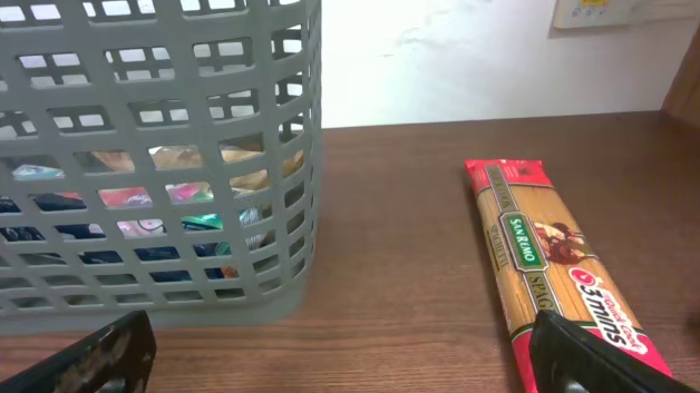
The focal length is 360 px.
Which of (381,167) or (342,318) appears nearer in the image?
(342,318)

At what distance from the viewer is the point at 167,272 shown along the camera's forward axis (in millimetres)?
245

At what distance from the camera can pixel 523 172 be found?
0.411 metres

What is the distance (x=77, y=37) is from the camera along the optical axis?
0.466ft

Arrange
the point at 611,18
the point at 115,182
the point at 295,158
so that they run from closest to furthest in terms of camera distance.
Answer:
the point at 115,182
the point at 295,158
the point at 611,18

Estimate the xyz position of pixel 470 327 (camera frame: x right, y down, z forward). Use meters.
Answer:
(0.093, 0.101, 0.278)

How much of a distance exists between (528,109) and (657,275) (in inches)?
14.62

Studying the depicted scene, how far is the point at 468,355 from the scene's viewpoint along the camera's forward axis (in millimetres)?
258

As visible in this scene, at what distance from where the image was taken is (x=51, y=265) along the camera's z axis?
228 millimetres

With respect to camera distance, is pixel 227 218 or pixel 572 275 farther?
pixel 572 275

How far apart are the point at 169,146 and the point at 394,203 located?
0.918 feet

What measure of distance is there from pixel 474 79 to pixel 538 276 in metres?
0.397

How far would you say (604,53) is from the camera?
0.564 m

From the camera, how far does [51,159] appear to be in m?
0.184

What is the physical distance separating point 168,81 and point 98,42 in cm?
2.8

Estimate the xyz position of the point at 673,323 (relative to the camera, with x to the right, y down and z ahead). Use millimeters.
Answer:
(245, 96, 275)

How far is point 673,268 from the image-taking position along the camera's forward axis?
320mm

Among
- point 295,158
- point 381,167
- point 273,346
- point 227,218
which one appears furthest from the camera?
point 381,167

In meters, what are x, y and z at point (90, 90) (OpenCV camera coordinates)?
(-0.113, -0.046, 0.155)

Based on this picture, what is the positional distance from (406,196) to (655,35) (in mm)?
481

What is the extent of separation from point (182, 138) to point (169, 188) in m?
0.045

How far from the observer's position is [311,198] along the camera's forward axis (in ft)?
0.838

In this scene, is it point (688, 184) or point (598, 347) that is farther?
point (688, 184)
